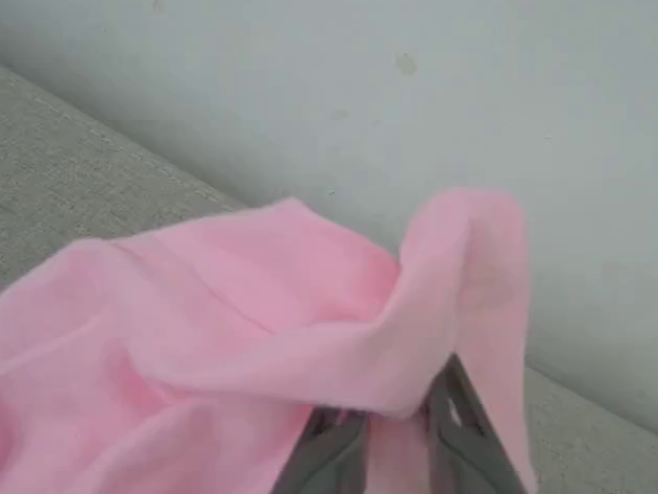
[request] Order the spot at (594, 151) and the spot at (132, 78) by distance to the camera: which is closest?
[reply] spot at (594, 151)
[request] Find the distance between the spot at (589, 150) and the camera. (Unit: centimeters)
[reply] 22.0
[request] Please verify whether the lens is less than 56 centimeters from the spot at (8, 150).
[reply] yes
